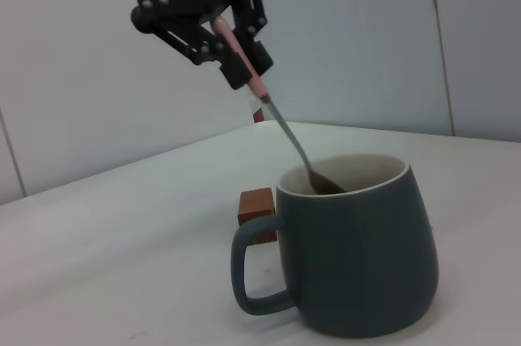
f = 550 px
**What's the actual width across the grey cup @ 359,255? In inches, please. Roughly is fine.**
5 in

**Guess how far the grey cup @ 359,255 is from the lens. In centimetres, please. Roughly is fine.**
30 cm

